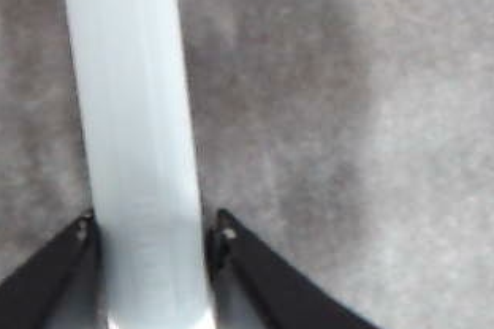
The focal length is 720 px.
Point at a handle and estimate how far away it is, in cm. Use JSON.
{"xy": [121, 26], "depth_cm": 11.3}
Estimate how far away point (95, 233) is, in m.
0.121
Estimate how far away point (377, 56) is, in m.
0.141
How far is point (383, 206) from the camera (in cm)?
14.1
